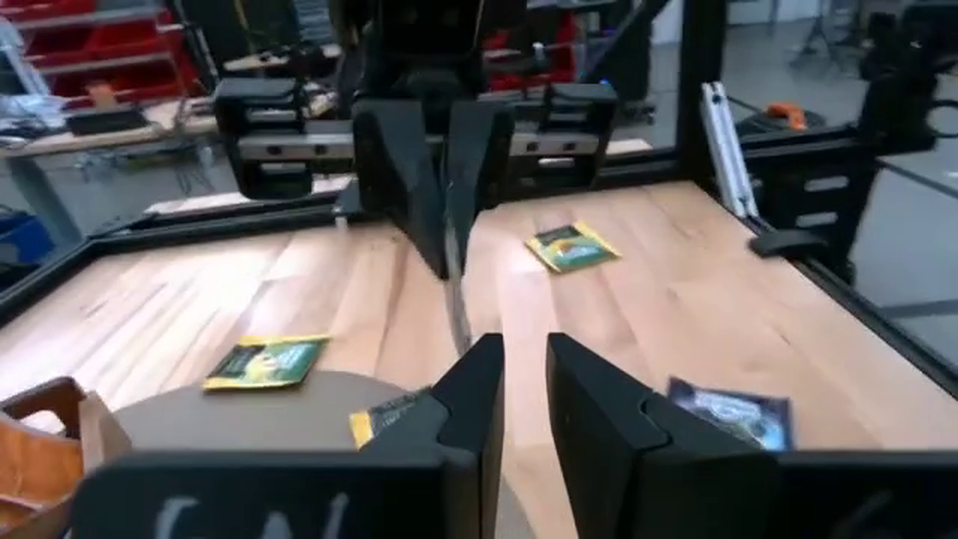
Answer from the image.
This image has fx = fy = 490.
Q1. If this photo were rotated 180 degrees, which would then sit nearer the top edge, the dark tea packet at pixel (753, 416) or the yellow-green packet at pixel (571, 247)?
A1. the dark tea packet

Q2. If a visual-servo error is the yellow-green packet at pixel (571, 247)'s pixel position minus the dark tea packet at pixel (753, 416)'s, does the x part of that error point left or right?
A2. left

Q3. To bring the camera into contact with one of the yellow-green packet at pixel (571, 247) or the dark tea packet at pixel (753, 416), which needs more travel?
A3. the yellow-green packet

Q4. Right or left: which direction should I push the dark tea packet at pixel (753, 416) to widen its gap from the photo's centre line?
A4. right

